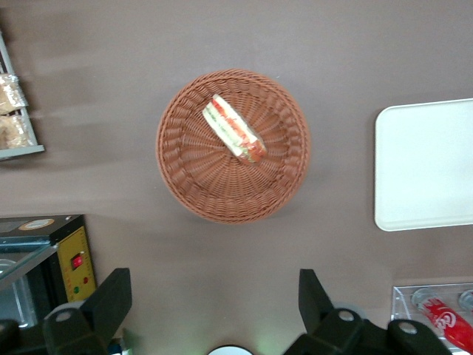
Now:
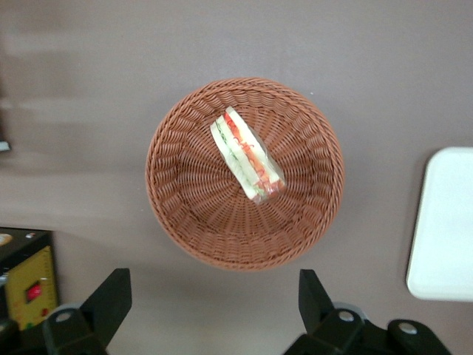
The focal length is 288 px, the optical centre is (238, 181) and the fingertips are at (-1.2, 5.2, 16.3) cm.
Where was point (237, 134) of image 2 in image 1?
[223, 113]
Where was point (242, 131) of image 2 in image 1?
[226, 109]
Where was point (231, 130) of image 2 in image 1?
[218, 111]
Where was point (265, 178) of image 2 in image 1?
[247, 140]
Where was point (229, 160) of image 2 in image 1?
[219, 132]
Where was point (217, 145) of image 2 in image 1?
[209, 124]
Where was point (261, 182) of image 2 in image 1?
[244, 143]
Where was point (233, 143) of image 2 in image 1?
[220, 119]
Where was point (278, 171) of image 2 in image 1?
[257, 136]
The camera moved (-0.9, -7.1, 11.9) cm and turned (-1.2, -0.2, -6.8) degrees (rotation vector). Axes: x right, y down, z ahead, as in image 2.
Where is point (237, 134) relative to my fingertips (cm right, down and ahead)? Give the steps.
Same point in image 1: (223, 113)
Lens distortion: small
Without the rotation = (223, 113) rotated by (1.2, 0.2, 6.8) degrees = (232, 105)
Parallax in y = 105 − 134 = -29 px
Pixels from centre = 105 − 181 = -76 px
Depth = (focal length × move down − pixels from centre × move ahead) / parallax = (288 × (-7.1) − (-76) × 11.9) / (-29) = (-2044.8 − (-904.4)) / (-29) = -1140.4 / (-29) = 39.3 cm
Right of the camera = (x − centre x) × depth / focal length = (237 − 238) × 39.3 / 288 = -0.1 cm
Down from the camera = (y − centre y) × depth / focal length = (134 − 181) × 39.3 / 288 = -6.4 cm
From the fingertips = (right, down, depth) − fingertips = (-0.1, -6.4, 39.3) − (-1.2, 5.2, 16.3) = (1.1, -11.6, 23.0) cm
Between the fingers? no
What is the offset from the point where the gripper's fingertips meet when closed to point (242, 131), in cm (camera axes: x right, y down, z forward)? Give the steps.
Same point in image 1: (226, 109)
Lens distortion: small
Without the rotation = (226, 109) rotated by (1.2, 0.2, 6.8) degrees = (236, 102)
Parallax in y = 102 − 131 = -29 px
Pixels from centre = 102 − 181 = -79 px
Depth = (focal length × move down − pixels from centre × move ahead) / parallax = (288 × (-7.1) − (-79) × 11.9) / (-29) = (-2044.8 − (-940.1)) / (-29) = -1104.7 / (-29) = 38.1 cm
Right of the camera = (x − centre x) × depth / focal length = (242 − 238) × 38.1 / 288 = 0.5 cm
Down from the camera = (y − centre y) × depth / focal length = (131 − 181) × 38.1 / 288 = -6.6 cm
From the fingertips = (right, down, depth) − fingertips = (0.5, -6.6, 38.1) − (-1.2, 5.2, 16.3) = (1.7, -11.8, 21.8) cm
Between the fingers? no
